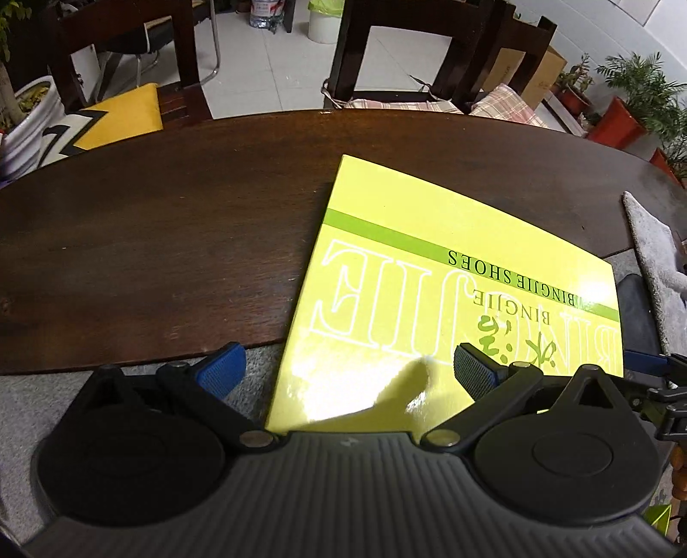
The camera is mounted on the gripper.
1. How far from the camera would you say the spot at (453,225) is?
Close to 221 millimeters.
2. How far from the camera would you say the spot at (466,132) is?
Close to 336 millimeters.
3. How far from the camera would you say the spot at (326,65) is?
Close to 1591 millimeters.
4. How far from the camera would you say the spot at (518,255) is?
Close to 225 millimeters.
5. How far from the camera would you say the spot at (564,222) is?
Close to 314 millimeters.
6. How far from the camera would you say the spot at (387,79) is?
Close to 1640 millimeters.
